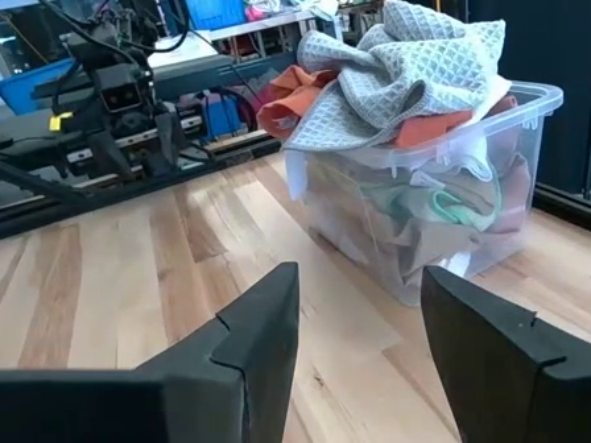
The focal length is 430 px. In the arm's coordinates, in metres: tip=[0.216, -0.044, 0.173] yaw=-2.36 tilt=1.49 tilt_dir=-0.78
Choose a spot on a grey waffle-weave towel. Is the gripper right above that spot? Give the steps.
Grey waffle-weave towel: at (418, 67)
Where the gripper would land: below the image
Error right in the image ~ 0.061 m
Error up in the image ~ 0.213 m
Image right, in the arm's axes = (cos(yaw), sin(yaw)) = (cos(-2.36), sin(-2.36)) = (-0.710, -0.704)
Image up, in the arm's axes = (-sin(yaw), cos(yaw)) = (0.704, -0.710)
Move = error right * image right + error up * image up = 0.061 * (-0.710, -0.704) + 0.213 * (0.704, -0.710) = (0.107, -0.194) m
New position = tip + move = (0.216, -0.044) + (0.107, -0.194) = (0.323, -0.238) m
Distance to move = sqrt(0.107**2 + (-0.194)**2) = 0.222 m
Lined up (within 0.02 m)? 0.222 >= 0.02, so no
